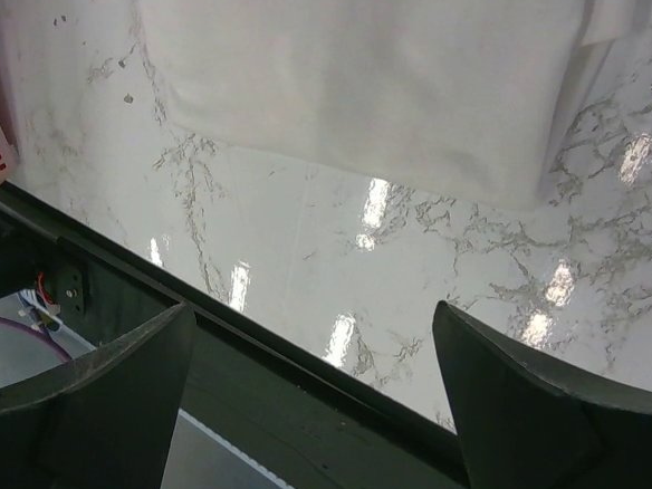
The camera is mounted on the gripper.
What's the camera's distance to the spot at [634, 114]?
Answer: 7.5 inches
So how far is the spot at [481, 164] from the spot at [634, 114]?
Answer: 2.5 inches
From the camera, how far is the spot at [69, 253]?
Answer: 17.9 inches
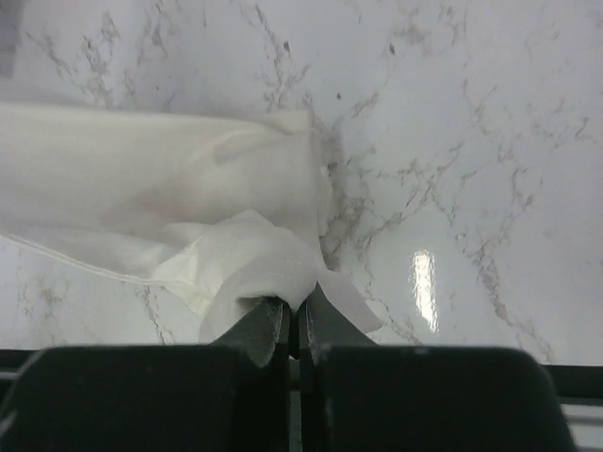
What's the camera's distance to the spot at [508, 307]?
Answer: 15.2 inches
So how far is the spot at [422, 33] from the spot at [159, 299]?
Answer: 18.1 inches
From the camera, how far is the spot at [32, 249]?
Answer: 20.7 inches
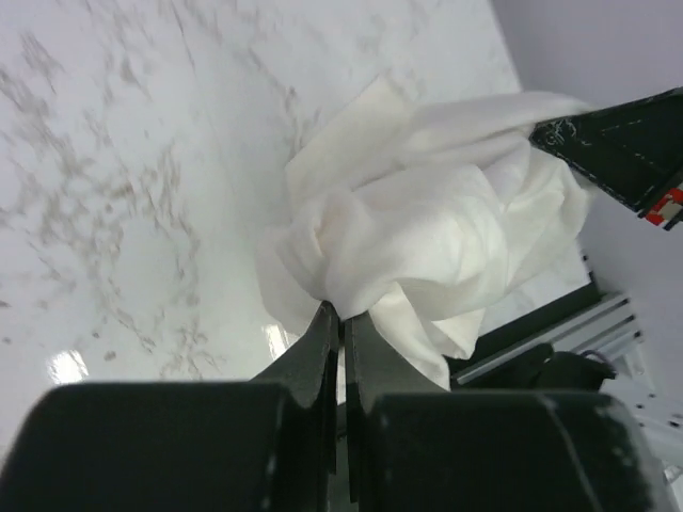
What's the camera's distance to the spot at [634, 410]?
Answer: 16.1 inches
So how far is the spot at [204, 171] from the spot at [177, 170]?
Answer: 1.1 inches
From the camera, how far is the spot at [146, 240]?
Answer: 17.2 inches
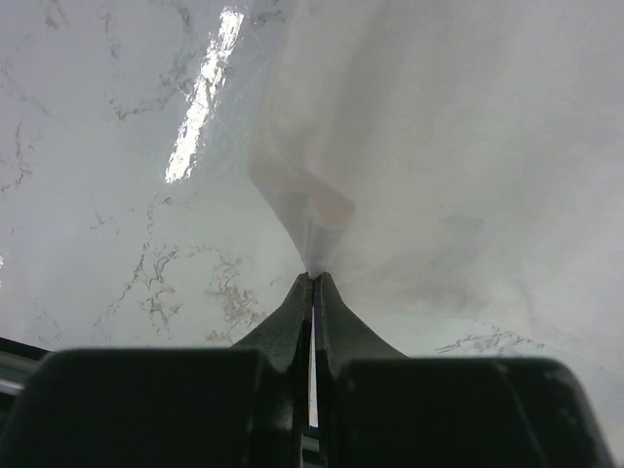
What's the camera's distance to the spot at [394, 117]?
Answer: 6.6 inches
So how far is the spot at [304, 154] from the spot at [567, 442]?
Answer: 6.2 inches
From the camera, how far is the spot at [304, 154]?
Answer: 6.9 inches
